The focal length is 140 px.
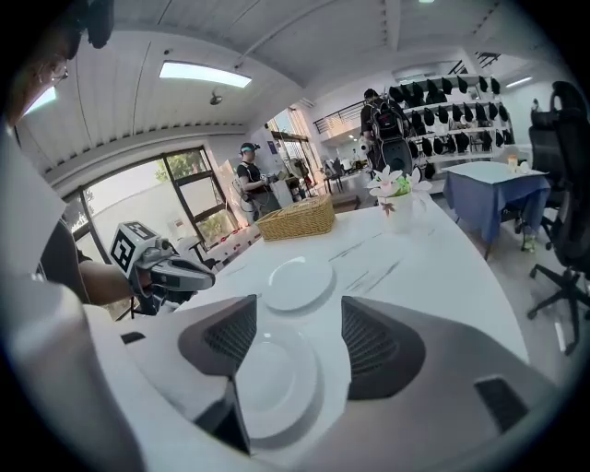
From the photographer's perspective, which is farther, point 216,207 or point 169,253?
point 216,207

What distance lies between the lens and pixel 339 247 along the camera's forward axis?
1.138 ft

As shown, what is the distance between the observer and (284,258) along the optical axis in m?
0.405

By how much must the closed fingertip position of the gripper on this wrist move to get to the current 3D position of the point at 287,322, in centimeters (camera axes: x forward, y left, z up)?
(9.7, 1.1, -9.7)

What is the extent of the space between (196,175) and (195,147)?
0.717 metres

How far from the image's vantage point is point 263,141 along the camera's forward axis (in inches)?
148.60

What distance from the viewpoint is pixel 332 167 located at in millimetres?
3103

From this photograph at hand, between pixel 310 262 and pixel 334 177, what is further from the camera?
pixel 334 177

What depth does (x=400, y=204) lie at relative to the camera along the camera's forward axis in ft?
0.827

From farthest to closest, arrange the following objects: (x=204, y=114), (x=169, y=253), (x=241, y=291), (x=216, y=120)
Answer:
(x=216, y=120)
(x=204, y=114)
(x=241, y=291)
(x=169, y=253)

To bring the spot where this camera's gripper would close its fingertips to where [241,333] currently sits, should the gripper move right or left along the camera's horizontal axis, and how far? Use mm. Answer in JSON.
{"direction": "left", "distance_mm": 28}

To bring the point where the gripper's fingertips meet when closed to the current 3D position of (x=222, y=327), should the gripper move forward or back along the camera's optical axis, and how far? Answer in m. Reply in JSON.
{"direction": "back", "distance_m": 0.051}

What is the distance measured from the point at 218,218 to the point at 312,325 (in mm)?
3373

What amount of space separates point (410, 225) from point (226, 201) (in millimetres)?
3449

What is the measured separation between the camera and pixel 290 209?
0.509 m

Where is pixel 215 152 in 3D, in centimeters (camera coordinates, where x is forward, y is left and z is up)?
(258.5, 184.3, 174.5)

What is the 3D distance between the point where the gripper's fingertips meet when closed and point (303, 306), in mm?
140

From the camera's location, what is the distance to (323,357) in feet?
0.443

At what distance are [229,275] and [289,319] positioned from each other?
320mm

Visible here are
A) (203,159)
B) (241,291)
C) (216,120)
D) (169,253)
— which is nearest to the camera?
(169,253)

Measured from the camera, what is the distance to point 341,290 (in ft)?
0.732

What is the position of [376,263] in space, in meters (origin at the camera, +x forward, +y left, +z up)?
(0.245, -0.152, -0.063)

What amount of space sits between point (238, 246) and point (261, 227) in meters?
2.355

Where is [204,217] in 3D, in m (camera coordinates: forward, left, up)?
(2.682, 2.042, 0.301)

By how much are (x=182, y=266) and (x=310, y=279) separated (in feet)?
0.828

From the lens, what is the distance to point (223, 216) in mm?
3072

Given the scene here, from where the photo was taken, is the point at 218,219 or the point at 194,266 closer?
the point at 194,266
